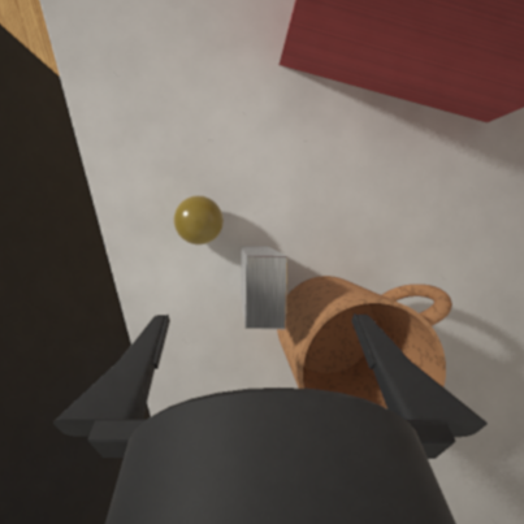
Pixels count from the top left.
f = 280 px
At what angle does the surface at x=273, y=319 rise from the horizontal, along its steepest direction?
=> roughly 0 degrees
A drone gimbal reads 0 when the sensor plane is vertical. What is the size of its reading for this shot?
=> roughly 81 degrees
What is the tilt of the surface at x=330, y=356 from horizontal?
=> roughly 0 degrees
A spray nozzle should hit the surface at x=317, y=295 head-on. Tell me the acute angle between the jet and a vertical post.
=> roughly 90 degrees
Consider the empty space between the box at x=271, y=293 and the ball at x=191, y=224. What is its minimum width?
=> roughly 22mm
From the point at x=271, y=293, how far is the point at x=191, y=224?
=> roughly 83mm
